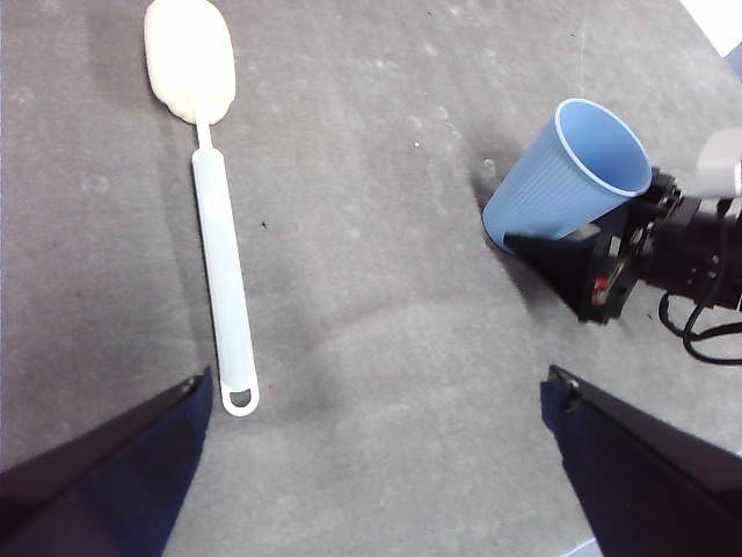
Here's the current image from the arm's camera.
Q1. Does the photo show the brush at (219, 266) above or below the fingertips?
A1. Above.

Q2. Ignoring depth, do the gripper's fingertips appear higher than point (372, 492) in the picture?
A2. Yes.

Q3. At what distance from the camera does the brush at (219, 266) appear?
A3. 29.8 cm.

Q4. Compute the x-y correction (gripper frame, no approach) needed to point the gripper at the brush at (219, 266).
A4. Left 9.1 cm, then down 2.6 cm.

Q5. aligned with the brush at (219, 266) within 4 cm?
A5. No.

